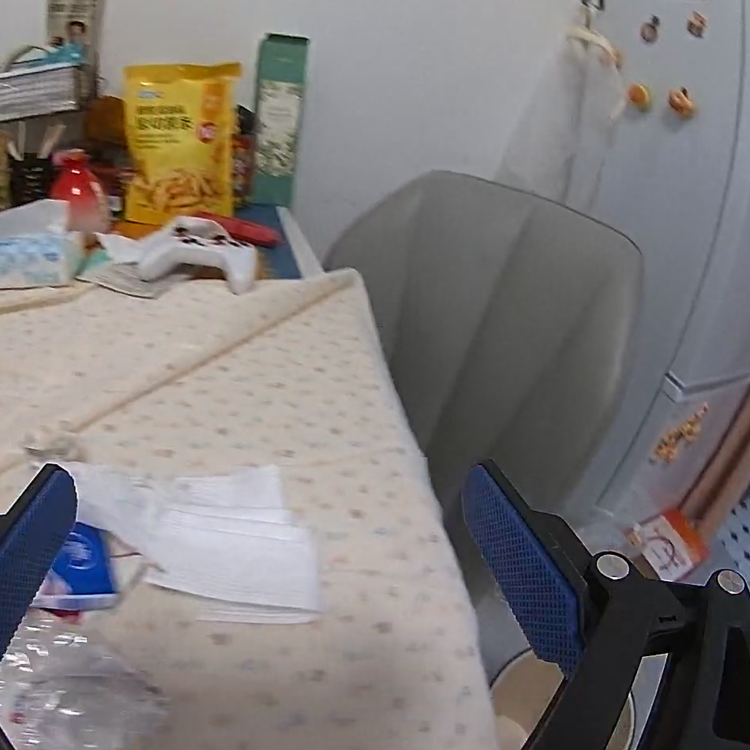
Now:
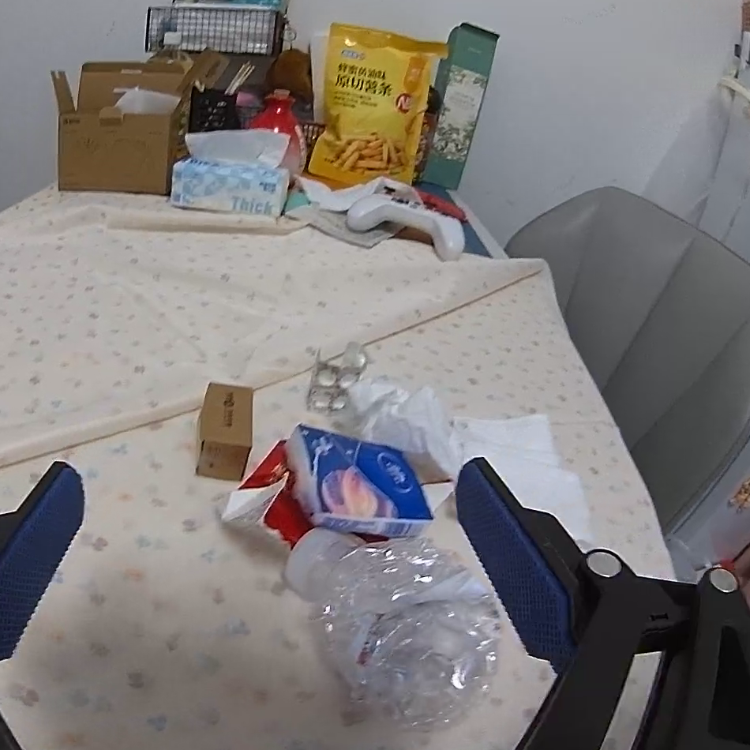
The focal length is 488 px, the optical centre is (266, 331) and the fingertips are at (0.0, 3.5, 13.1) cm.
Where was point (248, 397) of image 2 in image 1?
out of view
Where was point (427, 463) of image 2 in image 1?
[115, 538]
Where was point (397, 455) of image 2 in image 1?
[86, 532]
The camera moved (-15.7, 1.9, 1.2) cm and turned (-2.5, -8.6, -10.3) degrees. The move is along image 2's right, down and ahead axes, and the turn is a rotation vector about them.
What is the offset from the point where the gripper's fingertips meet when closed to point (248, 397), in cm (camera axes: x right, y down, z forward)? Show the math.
In image 1: out of view, so can't triangulate
Depth ≈ 27.2 cm
Right of the camera = (x - centre x) · depth / focal length = (248 - 266) · 27.2 / 488 = -1.0 cm
Down from the camera = (y - centre y) · depth / focal length = (397 - 331) · 27.2 / 488 = 3.7 cm
Offset = (right, down, depth) - fingertips = (-1.0, 3.7, 27.2) - (0.0, 3.5, 13.1) = (-1.0, 0.2, 14.1) cm
Is that point where the fingertips would close? no
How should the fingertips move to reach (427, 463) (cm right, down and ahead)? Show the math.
In image 1: (115, 538)
Lens distortion: too large to triangulate
Depth ≈ 25.3 cm
Right of the camera ≈ 8.9 cm
Down from the camera ≈ 7.3 cm
Offset = (right, down, depth) - fingertips = (8.9, 7.3, 25.3) - (0.0, 3.5, 13.1) = (8.9, 3.8, 12.2) cm
Is that point where the fingertips would close? no
